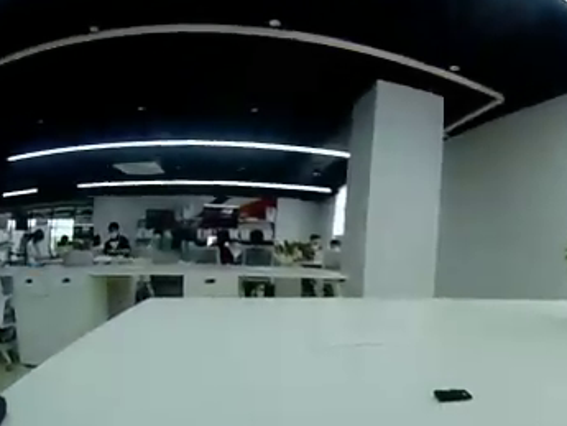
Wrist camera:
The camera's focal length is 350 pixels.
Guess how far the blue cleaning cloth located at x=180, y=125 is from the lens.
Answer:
not in the image
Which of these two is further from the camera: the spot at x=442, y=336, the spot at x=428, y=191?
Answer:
the spot at x=428, y=191
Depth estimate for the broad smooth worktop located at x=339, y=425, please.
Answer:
roughly 0.25 m
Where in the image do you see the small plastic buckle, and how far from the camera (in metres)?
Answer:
x=452, y=395, 0.30 m
